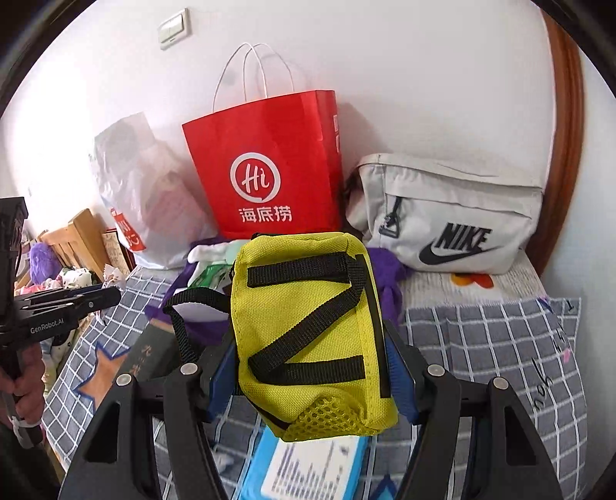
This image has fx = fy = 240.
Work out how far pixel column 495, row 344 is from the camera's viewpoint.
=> Roughly 23.9 cm from the viewpoint.
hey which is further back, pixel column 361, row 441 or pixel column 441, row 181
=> It would be pixel column 441, row 181.
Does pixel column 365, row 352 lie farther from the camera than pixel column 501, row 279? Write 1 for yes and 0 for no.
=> 0
